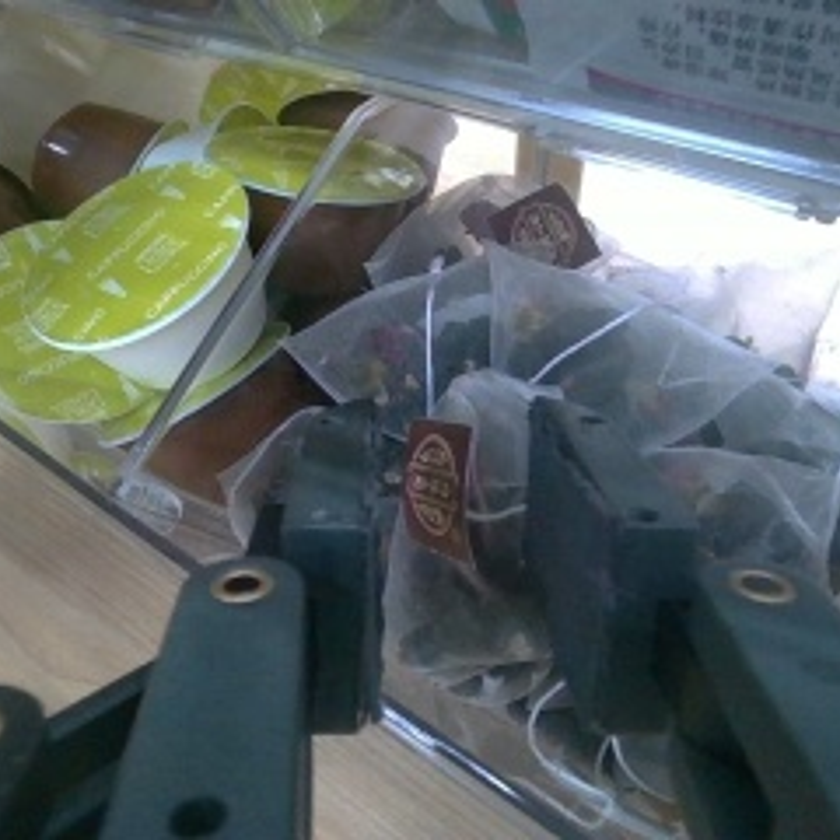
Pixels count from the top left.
Query: Quick question, how long is the dark red tag at (439, 477)? In inches, please. Digits only.
Result: 0.7
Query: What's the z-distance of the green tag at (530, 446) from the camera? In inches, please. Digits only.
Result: can't see any green tag
